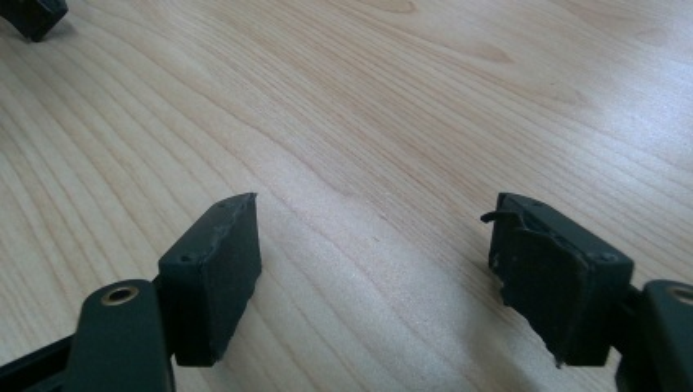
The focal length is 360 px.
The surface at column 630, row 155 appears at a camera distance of 125mm.
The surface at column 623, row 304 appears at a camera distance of 61mm.
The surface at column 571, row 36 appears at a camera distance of 158mm.
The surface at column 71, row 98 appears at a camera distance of 139mm.
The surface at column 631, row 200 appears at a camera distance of 117mm.
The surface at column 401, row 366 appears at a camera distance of 92mm.
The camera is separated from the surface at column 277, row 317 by 98mm.
